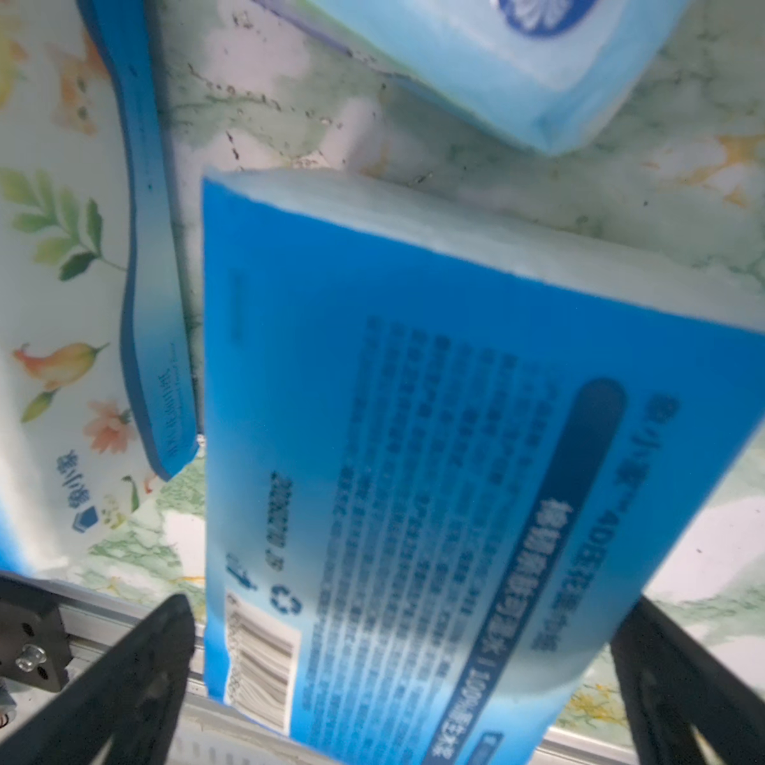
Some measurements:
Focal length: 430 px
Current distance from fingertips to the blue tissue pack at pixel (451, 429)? around 2.1 inches
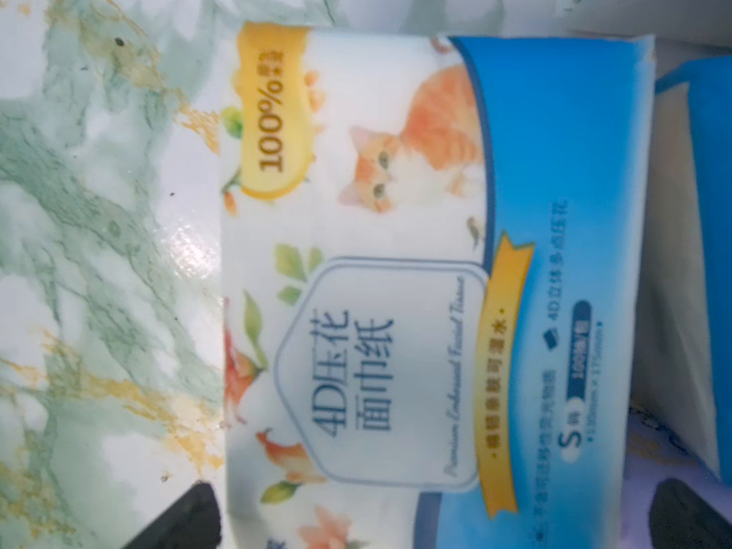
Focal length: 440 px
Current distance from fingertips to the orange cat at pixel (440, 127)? around 2.9 inches
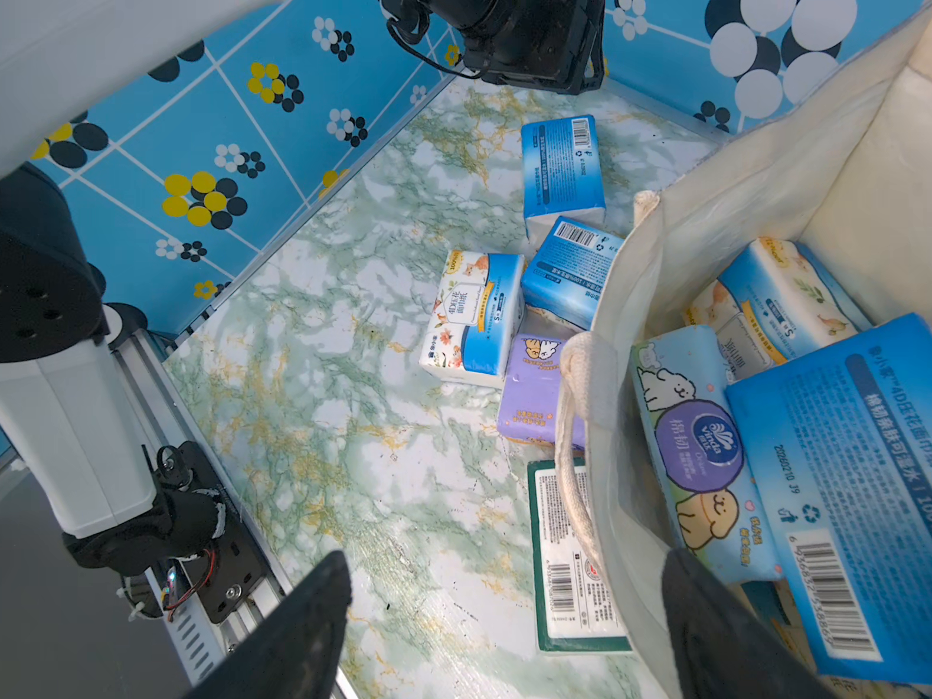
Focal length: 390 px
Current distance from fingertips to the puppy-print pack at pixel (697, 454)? around 7.6 inches
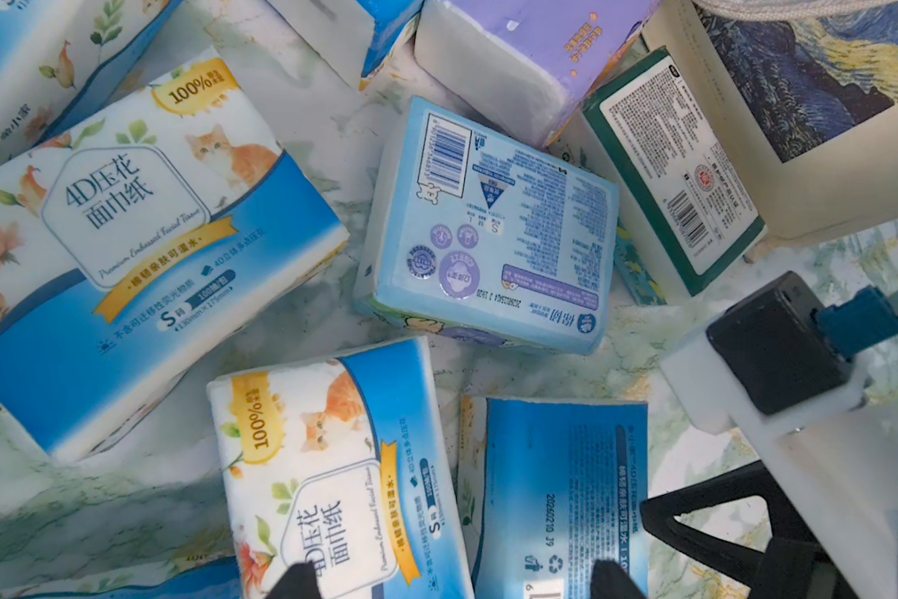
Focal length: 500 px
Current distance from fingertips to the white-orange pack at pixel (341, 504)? around 4.6 inches
